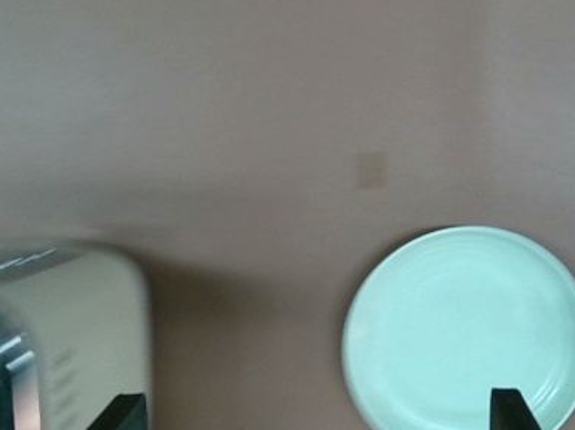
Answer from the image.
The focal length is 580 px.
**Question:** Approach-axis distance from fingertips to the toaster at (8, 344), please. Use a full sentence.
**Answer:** The forward offset of the toaster at (8, 344) from the gripper's fingertips along the tool axis is 5.5 inches.

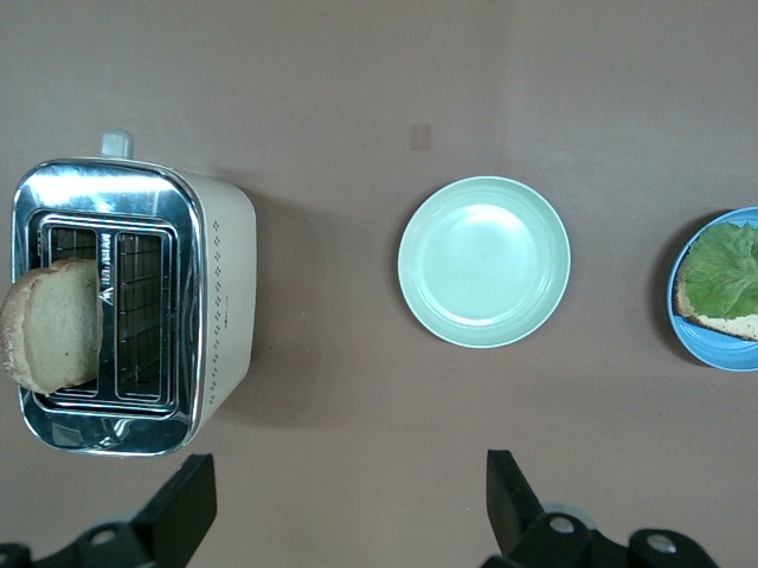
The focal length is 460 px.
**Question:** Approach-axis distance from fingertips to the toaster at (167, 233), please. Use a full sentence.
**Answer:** The forward offset of the toaster at (167, 233) from the gripper's fingertips along the tool axis is 8.0 inches.

